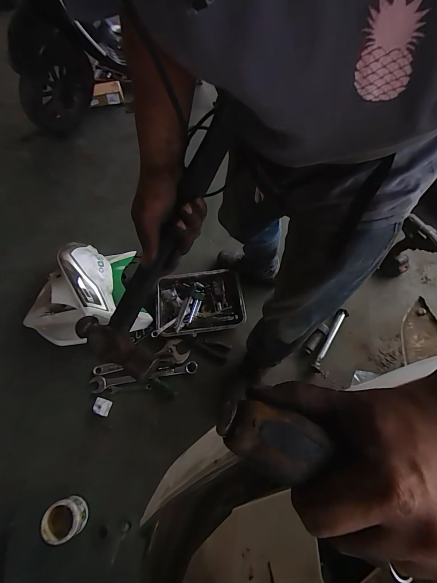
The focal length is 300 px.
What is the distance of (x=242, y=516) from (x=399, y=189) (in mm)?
432

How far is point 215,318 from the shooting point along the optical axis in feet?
3.901

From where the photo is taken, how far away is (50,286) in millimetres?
1109

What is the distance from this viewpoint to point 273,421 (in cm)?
16.1

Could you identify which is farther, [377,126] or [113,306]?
[113,306]

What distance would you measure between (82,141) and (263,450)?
75.96 inches

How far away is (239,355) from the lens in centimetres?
110.9

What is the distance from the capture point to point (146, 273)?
344mm

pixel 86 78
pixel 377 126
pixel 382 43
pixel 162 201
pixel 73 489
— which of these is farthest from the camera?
pixel 86 78

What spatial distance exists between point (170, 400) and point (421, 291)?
3.555 ft

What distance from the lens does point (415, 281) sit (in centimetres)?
123.2

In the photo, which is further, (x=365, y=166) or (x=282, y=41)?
(x=365, y=166)

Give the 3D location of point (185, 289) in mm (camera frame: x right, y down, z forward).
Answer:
(-138, -6, 1236)

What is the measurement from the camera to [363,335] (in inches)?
45.53

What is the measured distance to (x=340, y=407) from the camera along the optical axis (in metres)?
0.177

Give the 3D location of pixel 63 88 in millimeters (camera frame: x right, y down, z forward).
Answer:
(-771, -1007, 1490)

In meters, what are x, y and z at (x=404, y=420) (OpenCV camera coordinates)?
(0.100, 0.070, 0.161)

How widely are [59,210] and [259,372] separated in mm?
1145

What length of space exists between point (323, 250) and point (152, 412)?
853mm

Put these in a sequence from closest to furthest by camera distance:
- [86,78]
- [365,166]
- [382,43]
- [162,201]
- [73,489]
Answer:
[382,43] < [162,201] < [365,166] < [73,489] < [86,78]

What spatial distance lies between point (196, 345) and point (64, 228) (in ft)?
2.665

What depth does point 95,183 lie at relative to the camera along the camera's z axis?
5.292ft
